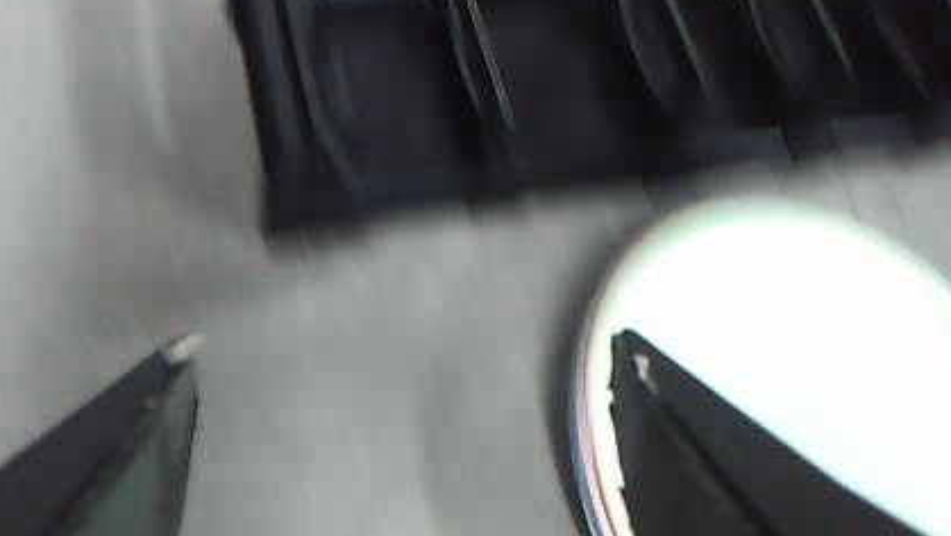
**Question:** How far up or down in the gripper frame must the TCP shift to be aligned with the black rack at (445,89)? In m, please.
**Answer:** down 0.081 meters

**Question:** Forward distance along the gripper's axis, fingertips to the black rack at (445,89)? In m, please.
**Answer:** approximately 0.339 meters

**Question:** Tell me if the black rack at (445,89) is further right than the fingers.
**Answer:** yes

